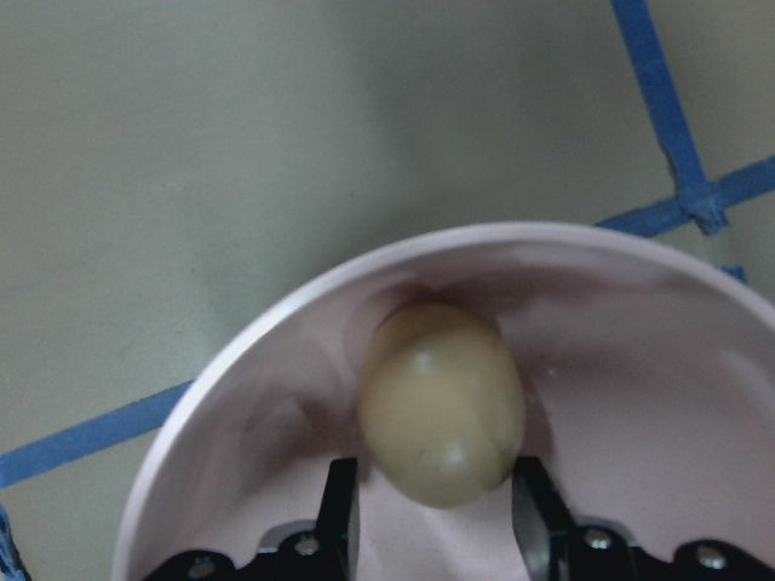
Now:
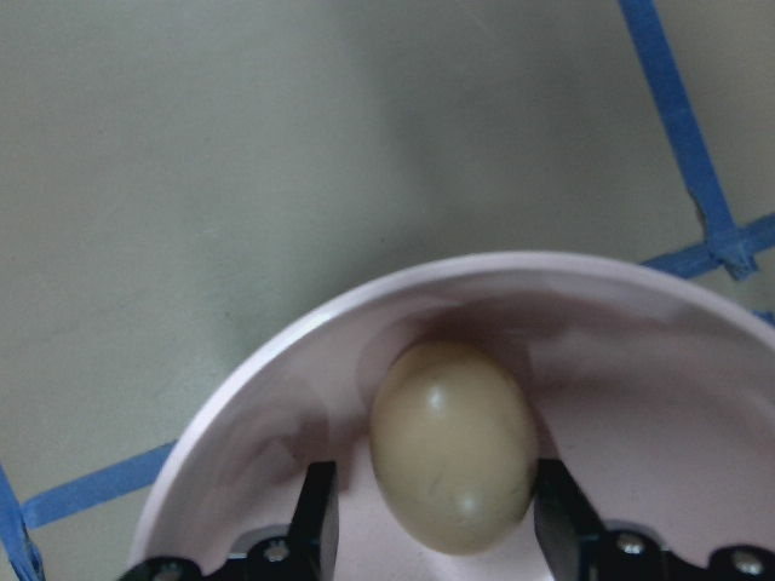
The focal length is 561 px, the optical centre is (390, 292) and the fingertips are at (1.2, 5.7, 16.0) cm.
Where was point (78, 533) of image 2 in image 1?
[45, 493]
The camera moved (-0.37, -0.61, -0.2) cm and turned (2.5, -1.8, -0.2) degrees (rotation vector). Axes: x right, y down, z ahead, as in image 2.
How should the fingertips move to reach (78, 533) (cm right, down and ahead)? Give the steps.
Match in image 1: (45, 493)
Lens distortion: small
With the camera's turn undone = (45, 493) rotated by (-2.5, 1.8, 0.2) degrees = (63, 516)
Parallax in y = 516 - 533 = -17 px
Pixels from centre = 516 - 292 = 224 px
Depth = (focal length * move down - pixels from centre * move ahead) / parallax = (561 * (-0.61) - 224 * (-0.2)) / (-17) = (-342.21 - (-44.8)) / (-17) = -297.41 / (-17) = 17.5 cm
Right of the camera = (x - centre x) * depth / focal length = (78 - 390) * 17.5 / 561 = -9.7 cm
Down from the camera = (y - centre y) * depth / focal length = (533 - 292) * 17.5 / 561 = 7.5 cm
Offset = (right, down, depth) - fingertips = (-9.7, 7.5, 17.5) - (1.2, 5.7, 16.0) = (-10.9, 1.8, 1.5) cm
Would closing now pinch that exact spot? no
